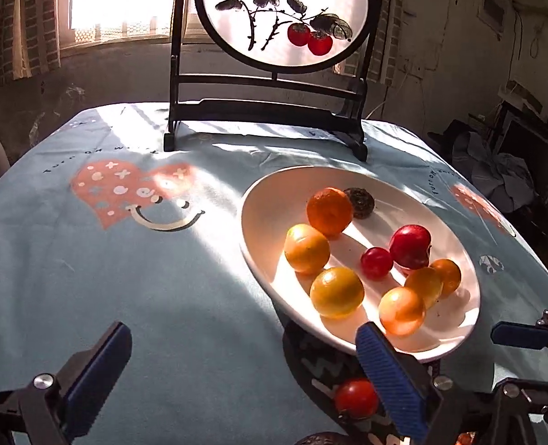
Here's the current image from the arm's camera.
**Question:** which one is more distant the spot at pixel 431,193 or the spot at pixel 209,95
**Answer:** the spot at pixel 209,95

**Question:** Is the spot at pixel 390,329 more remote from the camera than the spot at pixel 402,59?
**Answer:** nope

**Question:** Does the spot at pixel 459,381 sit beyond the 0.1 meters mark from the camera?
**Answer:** yep

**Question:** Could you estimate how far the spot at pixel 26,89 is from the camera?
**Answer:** 0.703 meters

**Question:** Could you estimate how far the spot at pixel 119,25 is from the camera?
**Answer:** 0.723 meters

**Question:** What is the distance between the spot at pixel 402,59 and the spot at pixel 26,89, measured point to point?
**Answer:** 1.627 meters

